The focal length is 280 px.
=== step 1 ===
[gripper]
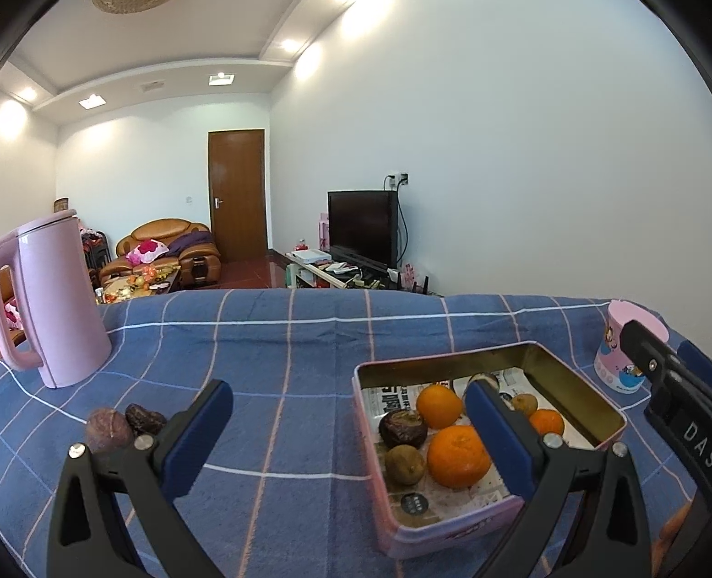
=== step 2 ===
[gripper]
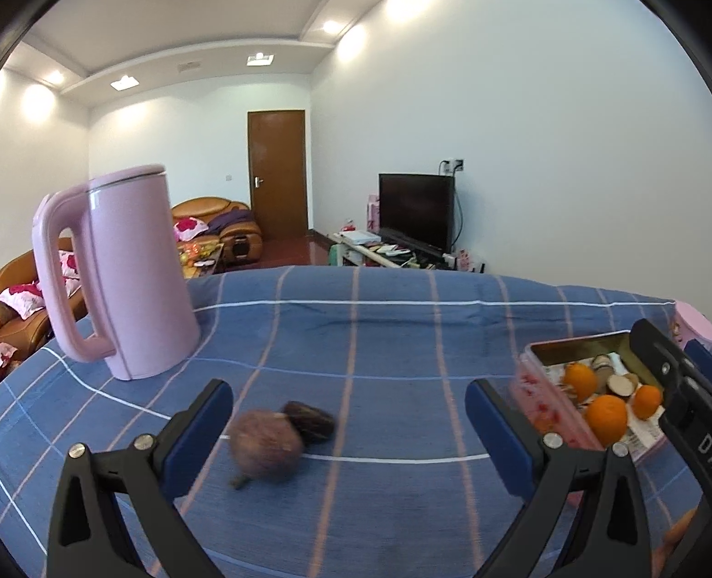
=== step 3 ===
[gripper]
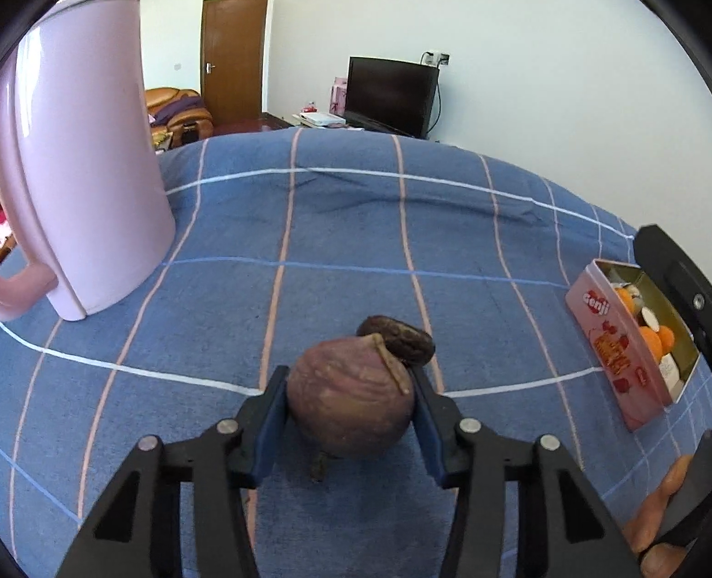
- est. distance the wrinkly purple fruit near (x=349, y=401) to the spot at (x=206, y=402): 75 mm.
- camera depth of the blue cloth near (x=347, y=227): 211 mm.
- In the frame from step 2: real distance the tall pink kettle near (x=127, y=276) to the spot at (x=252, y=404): 170 mm.
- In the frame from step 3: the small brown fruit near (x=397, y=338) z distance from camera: 118 mm.
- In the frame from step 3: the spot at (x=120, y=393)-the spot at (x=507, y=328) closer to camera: The spot at (x=120, y=393).
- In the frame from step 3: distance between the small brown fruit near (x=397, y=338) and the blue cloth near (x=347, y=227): 118 mm.
